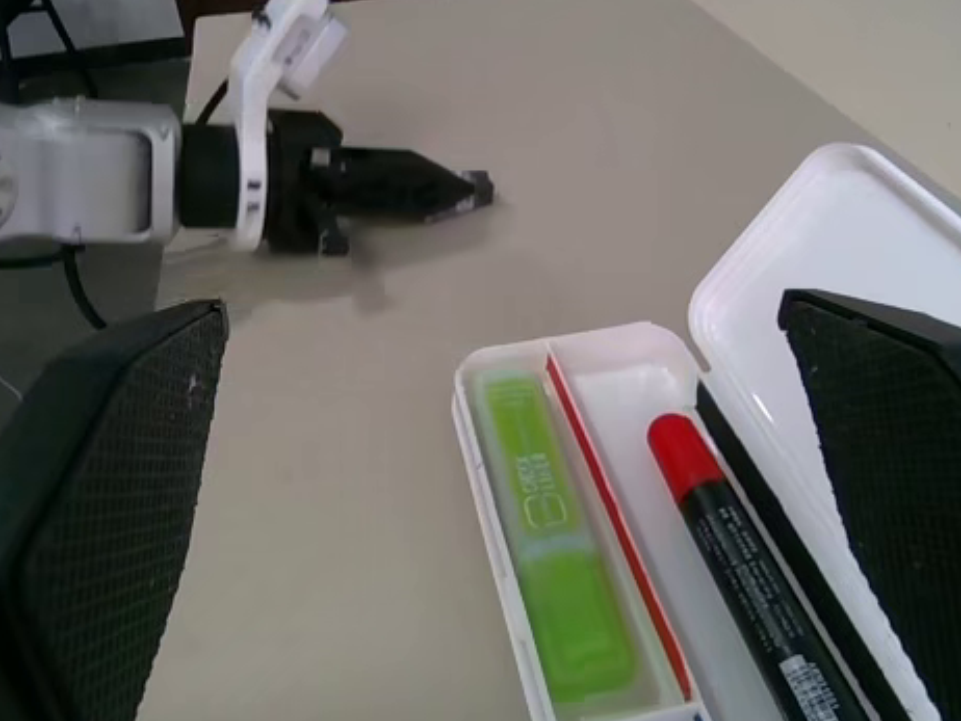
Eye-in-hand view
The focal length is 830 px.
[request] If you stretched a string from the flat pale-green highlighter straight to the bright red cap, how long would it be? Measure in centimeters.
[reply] The distance from the flat pale-green highlighter to the bright red cap is 5.2 cm.
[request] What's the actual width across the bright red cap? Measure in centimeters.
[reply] The real-world width of the bright red cap is close to 1.7 cm.
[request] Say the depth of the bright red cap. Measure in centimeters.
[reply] The distance from the camera to the bright red cap comes out to 26.6 cm.
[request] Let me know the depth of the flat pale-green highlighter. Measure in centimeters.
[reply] From the viewpoint of this photo, the flat pale-green highlighter is 24.7 cm away.
